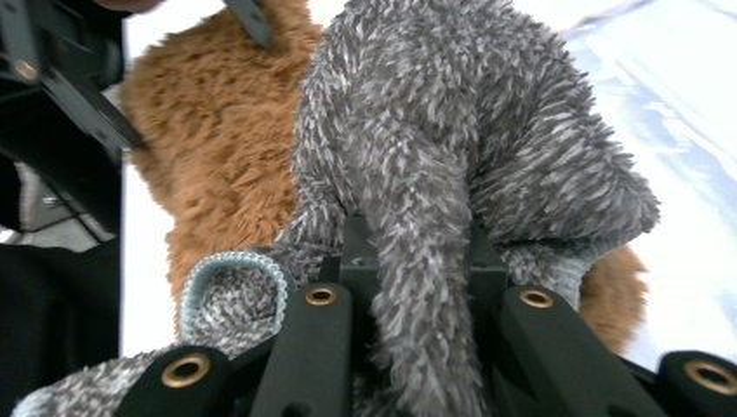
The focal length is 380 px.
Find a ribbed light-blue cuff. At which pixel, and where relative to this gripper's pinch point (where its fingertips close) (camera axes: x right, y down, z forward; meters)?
(235, 264), offset (-0.044, 0.009, -0.012)

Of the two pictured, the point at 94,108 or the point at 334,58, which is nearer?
the point at 334,58

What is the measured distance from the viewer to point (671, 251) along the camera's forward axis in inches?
7.84

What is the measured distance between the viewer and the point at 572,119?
9.2 centimetres

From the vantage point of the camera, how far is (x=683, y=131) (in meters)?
0.234

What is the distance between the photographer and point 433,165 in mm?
80

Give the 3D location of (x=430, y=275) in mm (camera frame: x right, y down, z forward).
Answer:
(11, 12, 70)

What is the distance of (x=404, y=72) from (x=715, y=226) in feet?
0.708

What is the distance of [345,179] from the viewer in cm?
9.6

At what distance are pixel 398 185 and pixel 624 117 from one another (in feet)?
0.795

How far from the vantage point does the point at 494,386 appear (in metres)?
0.071

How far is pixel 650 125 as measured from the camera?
0.790ft

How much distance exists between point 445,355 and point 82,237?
1433 millimetres

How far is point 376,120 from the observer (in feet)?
0.280

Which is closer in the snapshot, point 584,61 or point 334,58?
point 334,58

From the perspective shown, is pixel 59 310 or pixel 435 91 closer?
pixel 435 91

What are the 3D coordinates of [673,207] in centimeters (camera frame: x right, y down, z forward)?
(17.2, 0.0, 21.1)

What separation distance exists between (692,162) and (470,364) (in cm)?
24.0
